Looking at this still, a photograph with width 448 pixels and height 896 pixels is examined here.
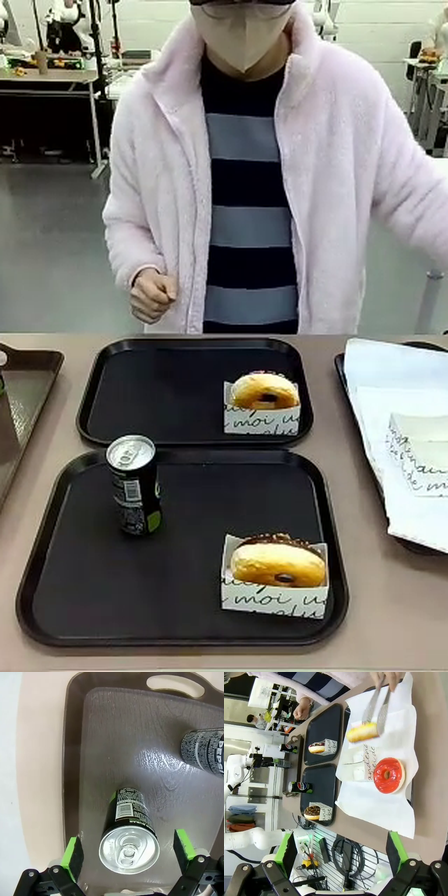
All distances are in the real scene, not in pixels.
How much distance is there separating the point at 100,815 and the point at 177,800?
0.402 ft

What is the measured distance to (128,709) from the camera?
21.5 centimetres

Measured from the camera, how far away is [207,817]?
9.96 inches

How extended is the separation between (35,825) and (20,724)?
0.174m

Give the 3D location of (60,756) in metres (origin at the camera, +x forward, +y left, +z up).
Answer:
(0.237, 0.075, 0.040)

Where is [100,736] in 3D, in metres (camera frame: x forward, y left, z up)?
(0.227, 0.015, 0.065)

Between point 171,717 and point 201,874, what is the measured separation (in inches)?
8.01

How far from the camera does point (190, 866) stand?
0.082m

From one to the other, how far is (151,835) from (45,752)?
19.0 centimetres

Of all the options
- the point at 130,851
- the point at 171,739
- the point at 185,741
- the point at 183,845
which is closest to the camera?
the point at 183,845

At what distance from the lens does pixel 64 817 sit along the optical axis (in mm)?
238

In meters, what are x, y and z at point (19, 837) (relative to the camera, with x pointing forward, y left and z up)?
(0.286, 0.182, -0.104)

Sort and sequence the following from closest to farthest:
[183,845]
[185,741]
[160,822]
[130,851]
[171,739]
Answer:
[183,845]
[130,851]
[185,741]
[171,739]
[160,822]

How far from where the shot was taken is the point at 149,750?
0.229 metres

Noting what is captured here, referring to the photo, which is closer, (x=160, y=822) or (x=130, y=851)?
(x=130, y=851)

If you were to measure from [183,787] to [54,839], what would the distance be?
23.3 cm

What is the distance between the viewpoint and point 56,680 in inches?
8.14

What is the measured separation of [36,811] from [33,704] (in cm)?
17.4

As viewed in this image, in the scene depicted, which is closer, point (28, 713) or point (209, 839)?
point (28, 713)

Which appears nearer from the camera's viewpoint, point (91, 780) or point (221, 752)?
point (221, 752)

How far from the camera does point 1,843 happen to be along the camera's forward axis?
11.68 inches

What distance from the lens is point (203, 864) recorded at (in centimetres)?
8.1

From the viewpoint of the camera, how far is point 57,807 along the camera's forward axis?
260mm
